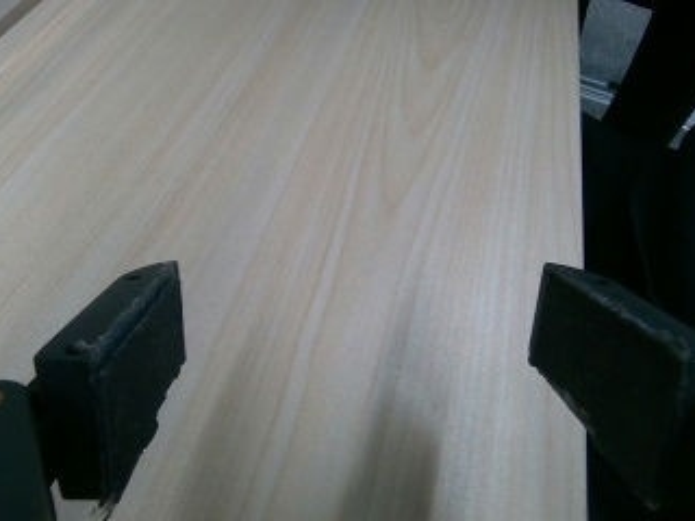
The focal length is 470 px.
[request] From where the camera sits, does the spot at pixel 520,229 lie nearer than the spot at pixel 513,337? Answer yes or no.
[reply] no
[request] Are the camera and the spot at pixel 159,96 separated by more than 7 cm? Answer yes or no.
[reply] yes
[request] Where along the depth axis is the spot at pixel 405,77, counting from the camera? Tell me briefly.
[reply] About 20.5 cm from the camera.
